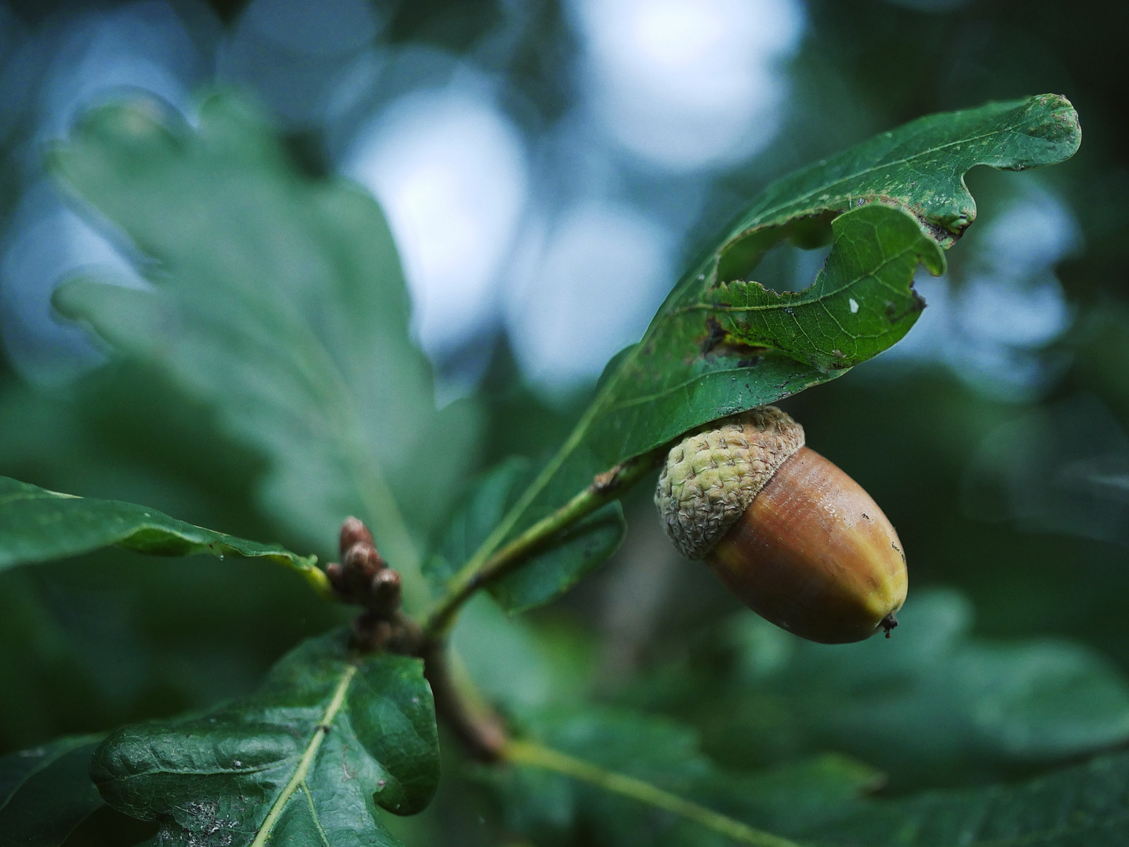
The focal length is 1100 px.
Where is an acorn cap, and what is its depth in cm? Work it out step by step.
Location: (721, 474)
Edges: (666, 533), (782, 411)
Apparent span = √((782 - 666)² + (533 - 411)²) = 168 px
Physical span ≈ 1.6 cm
Distance = focal length · physical span / apparent span = 1100 · 1.6 / 168 = 10.5 cm
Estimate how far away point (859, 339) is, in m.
0.09
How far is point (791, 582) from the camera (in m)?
0.10
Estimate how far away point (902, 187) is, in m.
0.10
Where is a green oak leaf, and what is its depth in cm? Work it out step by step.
Location: (816, 321)
Edges: (500, 533), (1056, 95)
Apparent span = √((1056 - 500)² + (533 - 95)²) = 708 px
Physical span ≈ 6.6 cm
Distance = focal length · physical span / apparent span = 1100 · 6.6 / 708 = 10.3 cm
